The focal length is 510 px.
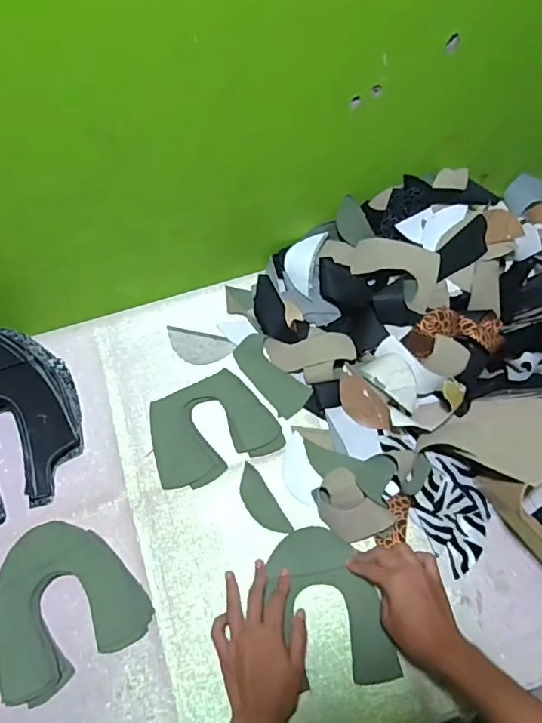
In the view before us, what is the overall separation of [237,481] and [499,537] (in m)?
0.323

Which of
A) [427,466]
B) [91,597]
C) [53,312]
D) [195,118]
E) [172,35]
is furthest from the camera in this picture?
[53,312]

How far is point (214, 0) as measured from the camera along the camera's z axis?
44.0 centimetres

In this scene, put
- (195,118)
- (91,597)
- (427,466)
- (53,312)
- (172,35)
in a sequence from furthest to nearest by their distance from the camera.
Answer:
(53,312), (427,466), (91,597), (195,118), (172,35)

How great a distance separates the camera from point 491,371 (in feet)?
2.223

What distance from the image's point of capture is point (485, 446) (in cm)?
64.1

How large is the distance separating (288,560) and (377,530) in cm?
11.0

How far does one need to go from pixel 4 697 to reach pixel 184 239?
22.19 inches

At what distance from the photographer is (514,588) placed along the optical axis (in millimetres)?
598

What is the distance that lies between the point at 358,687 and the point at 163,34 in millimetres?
681

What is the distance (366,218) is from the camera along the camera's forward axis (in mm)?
725

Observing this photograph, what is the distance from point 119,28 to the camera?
0.435 meters

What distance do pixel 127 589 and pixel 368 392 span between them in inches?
14.75

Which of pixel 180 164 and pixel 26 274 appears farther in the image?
pixel 26 274

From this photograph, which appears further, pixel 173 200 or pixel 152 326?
pixel 152 326

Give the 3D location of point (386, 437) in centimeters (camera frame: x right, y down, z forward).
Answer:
(15.1, 9.9, 67.4)

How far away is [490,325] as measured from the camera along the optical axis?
66.2 cm

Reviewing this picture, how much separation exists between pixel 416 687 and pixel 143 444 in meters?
0.423

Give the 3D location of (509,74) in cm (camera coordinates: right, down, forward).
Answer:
(29.7, -35.7, 62.6)

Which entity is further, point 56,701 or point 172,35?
point 56,701

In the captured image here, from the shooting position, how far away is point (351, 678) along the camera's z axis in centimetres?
56.5

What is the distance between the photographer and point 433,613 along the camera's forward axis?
0.512 m

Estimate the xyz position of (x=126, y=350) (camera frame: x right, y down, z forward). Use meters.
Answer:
(-0.211, -0.016, 0.746)
